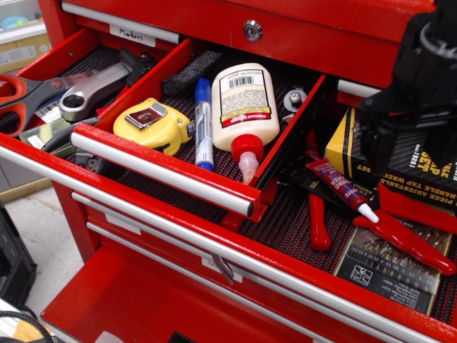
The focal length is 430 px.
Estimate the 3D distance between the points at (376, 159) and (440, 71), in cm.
7.6
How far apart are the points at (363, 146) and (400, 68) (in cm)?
6.6
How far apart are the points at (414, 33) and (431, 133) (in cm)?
9.6
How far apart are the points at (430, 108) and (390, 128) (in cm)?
2.8
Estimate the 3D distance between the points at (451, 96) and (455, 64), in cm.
2.7
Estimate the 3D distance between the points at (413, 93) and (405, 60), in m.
0.024
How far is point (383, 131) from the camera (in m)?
0.297
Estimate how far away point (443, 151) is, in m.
0.333
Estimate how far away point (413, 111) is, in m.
0.290
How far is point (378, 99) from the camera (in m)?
0.296
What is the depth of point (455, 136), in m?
0.315
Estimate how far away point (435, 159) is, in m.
0.344
